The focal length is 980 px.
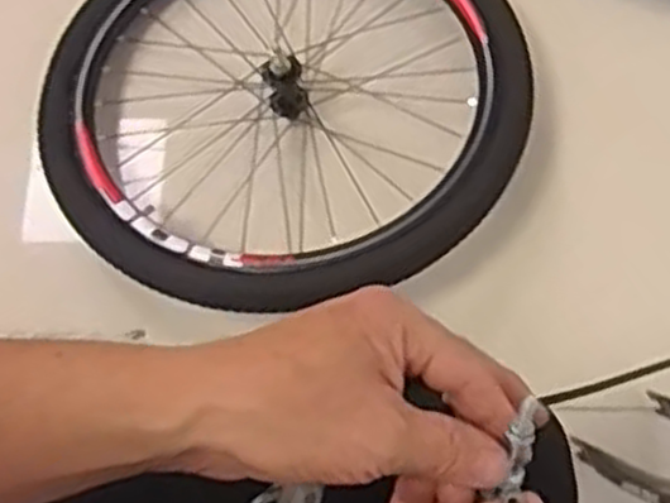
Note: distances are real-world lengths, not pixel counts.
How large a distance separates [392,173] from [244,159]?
6.52 inches

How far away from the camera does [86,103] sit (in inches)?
43.11

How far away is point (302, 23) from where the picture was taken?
113.6 centimetres

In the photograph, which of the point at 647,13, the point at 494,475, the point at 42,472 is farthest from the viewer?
the point at 647,13

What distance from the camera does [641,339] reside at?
1053mm

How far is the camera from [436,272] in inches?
43.02

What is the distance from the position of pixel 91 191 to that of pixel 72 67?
0.16m

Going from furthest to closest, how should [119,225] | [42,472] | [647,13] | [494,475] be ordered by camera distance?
[647,13] > [119,225] > [494,475] > [42,472]

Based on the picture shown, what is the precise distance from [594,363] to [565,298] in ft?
0.26

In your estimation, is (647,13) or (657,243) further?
(647,13)

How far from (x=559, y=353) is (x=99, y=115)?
0.57 m

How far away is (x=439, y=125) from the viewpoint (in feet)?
3.46

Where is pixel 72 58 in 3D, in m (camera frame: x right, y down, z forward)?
(-0.291, -0.215, 1.115)

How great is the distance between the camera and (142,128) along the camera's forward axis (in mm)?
1098

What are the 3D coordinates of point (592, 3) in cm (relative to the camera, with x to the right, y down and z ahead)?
(30.8, -29.8, 116.1)

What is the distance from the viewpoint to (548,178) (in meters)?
1.08

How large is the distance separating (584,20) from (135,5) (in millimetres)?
530

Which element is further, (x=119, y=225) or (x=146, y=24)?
(x=146, y=24)

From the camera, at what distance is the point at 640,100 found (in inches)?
43.27

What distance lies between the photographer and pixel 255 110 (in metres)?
1.09

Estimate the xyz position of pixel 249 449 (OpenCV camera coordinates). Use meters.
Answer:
(-0.031, 0.071, 0.357)

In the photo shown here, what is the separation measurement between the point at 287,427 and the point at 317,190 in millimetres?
726

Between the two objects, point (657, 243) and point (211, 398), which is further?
point (657, 243)
